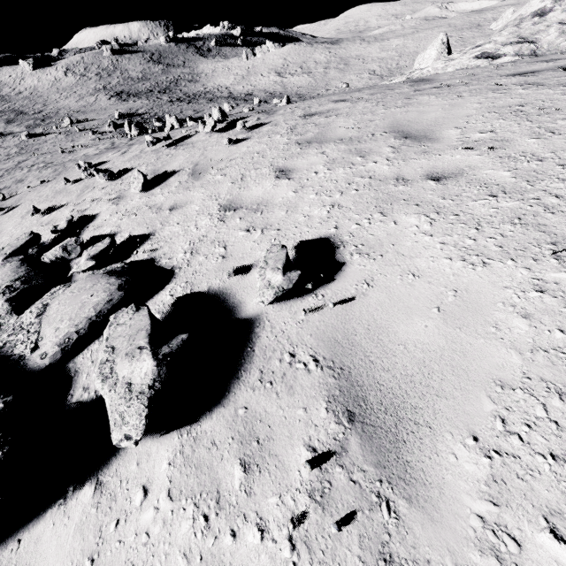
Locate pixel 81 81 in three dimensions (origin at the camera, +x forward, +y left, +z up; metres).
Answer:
(71.25, 50.65, 50.65)

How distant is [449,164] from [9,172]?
2641cm

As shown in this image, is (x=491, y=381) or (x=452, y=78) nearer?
(x=491, y=381)

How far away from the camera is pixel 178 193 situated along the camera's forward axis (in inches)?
219

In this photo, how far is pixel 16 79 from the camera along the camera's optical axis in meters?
75.9

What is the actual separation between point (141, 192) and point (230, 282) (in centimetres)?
460

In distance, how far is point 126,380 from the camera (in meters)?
2.11

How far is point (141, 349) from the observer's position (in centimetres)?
224

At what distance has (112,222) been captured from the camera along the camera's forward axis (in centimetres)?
560

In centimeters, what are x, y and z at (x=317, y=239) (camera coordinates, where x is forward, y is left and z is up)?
(314, -39, 49)

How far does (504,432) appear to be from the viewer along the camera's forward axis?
1.49m

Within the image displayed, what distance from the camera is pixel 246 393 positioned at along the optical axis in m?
2.11

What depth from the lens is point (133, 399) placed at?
1.98 m

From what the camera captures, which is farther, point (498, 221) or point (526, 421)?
point (498, 221)

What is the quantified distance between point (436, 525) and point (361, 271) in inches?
70.1

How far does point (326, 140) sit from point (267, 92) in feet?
180

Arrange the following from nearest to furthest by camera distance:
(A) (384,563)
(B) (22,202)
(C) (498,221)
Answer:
(A) (384,563), (C) (498,221), (B) (22,202)

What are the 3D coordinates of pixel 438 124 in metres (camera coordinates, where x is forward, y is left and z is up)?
(4.24, -2.33, 2.38)

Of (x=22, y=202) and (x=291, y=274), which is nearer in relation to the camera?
(x=291, y=274)

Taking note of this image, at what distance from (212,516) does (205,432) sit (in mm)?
489

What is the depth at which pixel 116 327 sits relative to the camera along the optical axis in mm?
2586

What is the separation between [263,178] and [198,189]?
1.40 meters

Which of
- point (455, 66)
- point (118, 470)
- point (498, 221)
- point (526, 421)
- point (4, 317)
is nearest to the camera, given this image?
point (526, 421)
